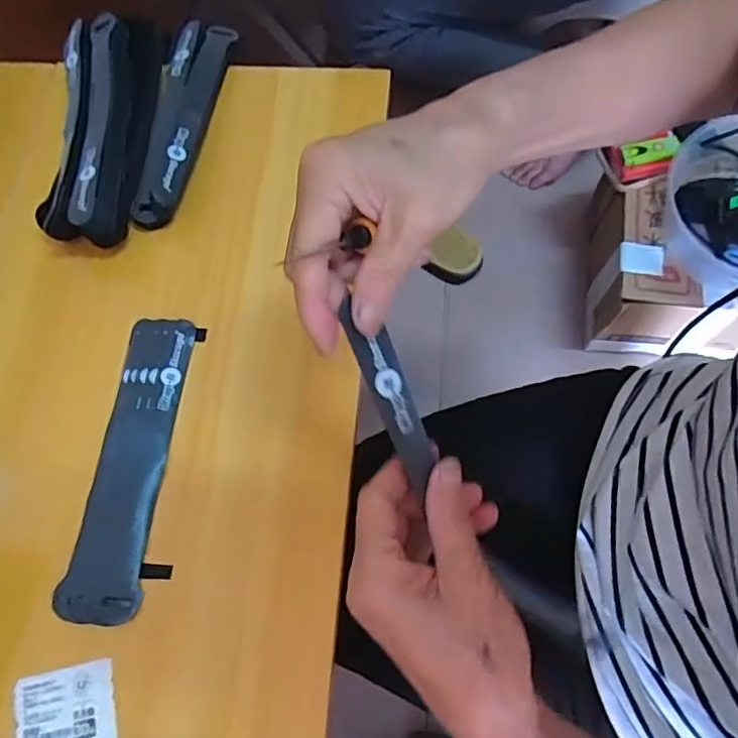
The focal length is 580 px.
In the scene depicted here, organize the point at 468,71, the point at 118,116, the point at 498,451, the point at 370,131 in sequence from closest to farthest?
the point at 370,131
the point at 118,116
the point at 498,451
the point at 468,71

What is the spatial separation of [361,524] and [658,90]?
0.867 feet

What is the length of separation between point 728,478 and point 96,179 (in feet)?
1.471

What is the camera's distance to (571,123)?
293 millimetres

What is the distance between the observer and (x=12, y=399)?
0.687 metres

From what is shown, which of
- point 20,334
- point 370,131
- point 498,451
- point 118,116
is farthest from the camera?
point 20,334

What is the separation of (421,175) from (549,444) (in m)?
0.344

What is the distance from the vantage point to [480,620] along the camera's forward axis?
23.1cm

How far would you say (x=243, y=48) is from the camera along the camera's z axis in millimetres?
939

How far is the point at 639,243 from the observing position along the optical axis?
793mm

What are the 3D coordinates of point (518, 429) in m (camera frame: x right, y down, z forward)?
(0.135, 0.055, 0.527)

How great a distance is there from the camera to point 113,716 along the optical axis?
1.123 ft

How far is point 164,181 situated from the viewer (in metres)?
0.431

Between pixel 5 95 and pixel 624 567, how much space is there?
25.55 inches

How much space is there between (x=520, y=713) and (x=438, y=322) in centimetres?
74.7

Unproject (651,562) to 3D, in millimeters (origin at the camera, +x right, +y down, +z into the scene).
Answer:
(174, 119, 359)

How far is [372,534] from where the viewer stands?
0.821ft

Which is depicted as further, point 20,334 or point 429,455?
point 20,334

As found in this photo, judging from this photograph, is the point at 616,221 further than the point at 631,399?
Yes

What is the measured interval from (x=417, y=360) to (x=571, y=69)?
65.0 centimetres

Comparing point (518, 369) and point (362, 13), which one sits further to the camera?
point (518, 369)

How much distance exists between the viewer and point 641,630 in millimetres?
363

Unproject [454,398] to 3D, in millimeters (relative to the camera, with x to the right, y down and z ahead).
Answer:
(132, 46, 903)
